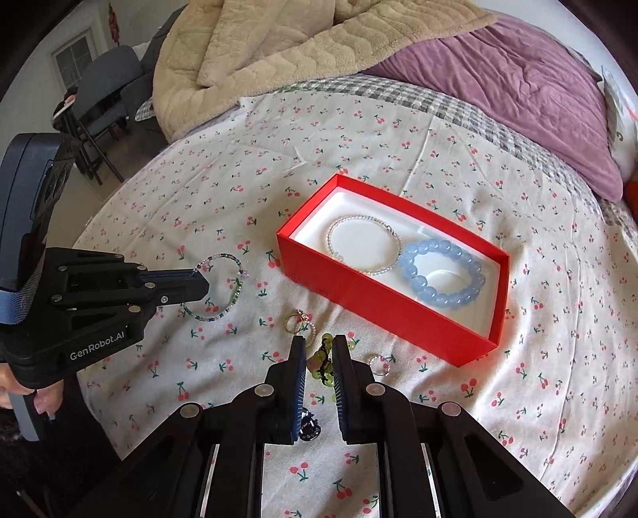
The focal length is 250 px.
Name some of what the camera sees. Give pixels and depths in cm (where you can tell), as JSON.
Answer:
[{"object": "clear bead bracelet", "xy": [365, 245]}, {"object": "thin multicolour bead bracelet", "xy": [223, 287]}, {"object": "blue bead bracelet", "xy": [443, 273]}, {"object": "beaded ring", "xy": [379, 365]}, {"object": "green bead bracelet", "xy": [324, 365]}, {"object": "red box", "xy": [382, 314], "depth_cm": 17.8}]

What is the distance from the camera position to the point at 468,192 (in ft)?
0.883

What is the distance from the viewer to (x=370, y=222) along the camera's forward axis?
0.676 ft

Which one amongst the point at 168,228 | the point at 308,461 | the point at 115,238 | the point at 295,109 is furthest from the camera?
the point at 295,109

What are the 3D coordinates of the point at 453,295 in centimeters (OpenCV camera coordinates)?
(10.1, 1.1, 16.6)

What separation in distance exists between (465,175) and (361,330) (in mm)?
274

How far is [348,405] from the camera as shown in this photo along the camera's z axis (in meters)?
0.074

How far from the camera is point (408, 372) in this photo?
176 mm

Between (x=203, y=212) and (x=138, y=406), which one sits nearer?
(x=138, y=406)

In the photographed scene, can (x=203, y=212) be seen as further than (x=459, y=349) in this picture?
Yes

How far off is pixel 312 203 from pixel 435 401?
0.624 ft

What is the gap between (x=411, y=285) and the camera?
0.564ft

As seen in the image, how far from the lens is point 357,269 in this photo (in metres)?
0.183

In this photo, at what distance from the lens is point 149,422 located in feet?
0.505

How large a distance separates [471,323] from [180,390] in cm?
23.9

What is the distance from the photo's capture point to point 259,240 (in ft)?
0.774

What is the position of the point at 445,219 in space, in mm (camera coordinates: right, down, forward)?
(106, -52, 184)

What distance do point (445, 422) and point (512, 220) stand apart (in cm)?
28.8
